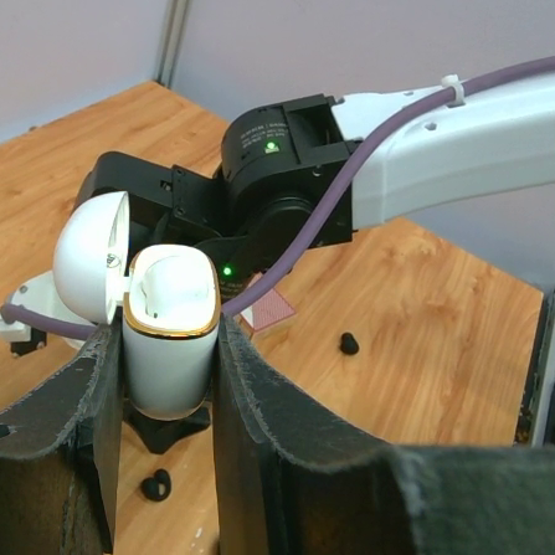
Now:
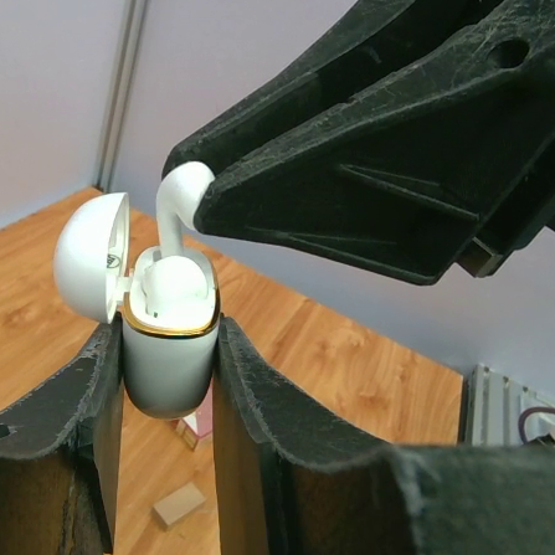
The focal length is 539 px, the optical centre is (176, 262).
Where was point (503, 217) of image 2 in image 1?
moved
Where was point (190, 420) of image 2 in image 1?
[246, 313]
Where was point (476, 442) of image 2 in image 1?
[550, 362]
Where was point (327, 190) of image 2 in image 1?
moved
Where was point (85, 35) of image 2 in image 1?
out of view
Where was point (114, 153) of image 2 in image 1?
[177, 44]
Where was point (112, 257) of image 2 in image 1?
moved
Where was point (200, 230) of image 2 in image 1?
moved
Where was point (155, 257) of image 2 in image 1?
moved
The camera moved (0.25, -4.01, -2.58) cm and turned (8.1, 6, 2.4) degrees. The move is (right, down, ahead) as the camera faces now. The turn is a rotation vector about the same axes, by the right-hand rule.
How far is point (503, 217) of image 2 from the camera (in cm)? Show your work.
Same point in image 1: it moved, so can't triangulate
Depth ~ 15.8 cm
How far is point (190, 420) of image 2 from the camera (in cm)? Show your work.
Same point in image 1: (246, 313)
Lens distortion: small
Corrected for the turn = (246, 313) rotated by (-8.1, -6, -2.4) degrees = (194, 389)
Disparity in y = 389 - 420 = -31 px
Pixels from centre = 389 - 262 = 127 px
Depth = (focal length * move down - pixels from centre * move ahead) / disparity = (539 * (-4.01) - 127 * (-2.58)) / (-31) = (-2161.39 - (-327.66)) / (-31) = -1833.73 / (-31) = 59.2 cm
